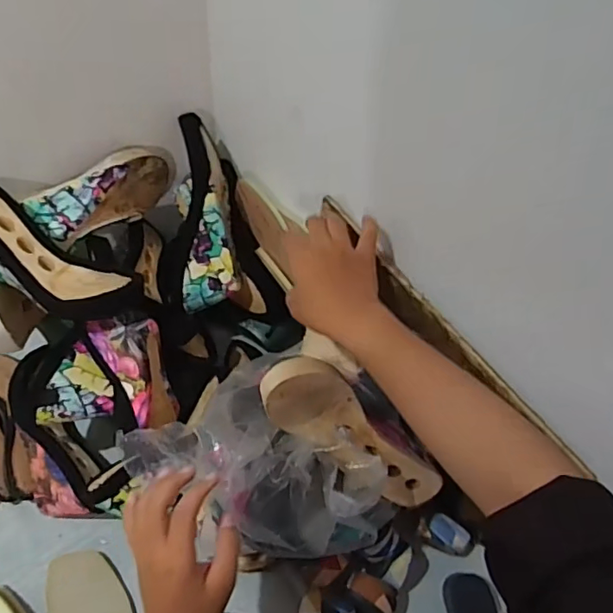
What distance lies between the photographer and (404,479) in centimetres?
54.6

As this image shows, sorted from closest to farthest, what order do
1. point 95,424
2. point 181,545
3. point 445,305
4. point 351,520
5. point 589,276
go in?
point 181,545
point 589,276
point 351,520
point 445,305
point 95,424

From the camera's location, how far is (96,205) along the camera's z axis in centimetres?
66.1

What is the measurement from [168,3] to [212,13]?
0.156 feet

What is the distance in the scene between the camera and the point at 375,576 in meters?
0.573

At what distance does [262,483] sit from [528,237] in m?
0.322

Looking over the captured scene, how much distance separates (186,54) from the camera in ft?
2.256

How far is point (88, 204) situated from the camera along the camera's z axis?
0.654m

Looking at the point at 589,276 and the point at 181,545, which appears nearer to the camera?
the point at 181,545

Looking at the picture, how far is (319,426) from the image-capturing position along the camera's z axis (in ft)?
1.770

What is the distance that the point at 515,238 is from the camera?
1.689 ft

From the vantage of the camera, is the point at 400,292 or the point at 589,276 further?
the point at 400,292

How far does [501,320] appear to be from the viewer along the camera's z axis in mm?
521

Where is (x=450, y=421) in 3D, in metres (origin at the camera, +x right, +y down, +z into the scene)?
(0.112, 0.092, 0.417)

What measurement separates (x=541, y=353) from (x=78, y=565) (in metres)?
0.546

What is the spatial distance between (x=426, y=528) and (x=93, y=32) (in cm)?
68.1

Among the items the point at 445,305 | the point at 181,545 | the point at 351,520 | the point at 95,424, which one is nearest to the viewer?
the point at 181,545

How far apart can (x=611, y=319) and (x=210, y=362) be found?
0.458 meters

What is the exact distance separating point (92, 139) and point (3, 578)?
1.802ft

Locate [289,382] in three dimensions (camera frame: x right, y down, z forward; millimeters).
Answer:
(-15, 68, 463)

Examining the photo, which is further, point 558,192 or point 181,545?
point 558,192

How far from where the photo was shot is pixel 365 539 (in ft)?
1.739

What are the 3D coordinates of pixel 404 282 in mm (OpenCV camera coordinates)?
(95, -18, 546)
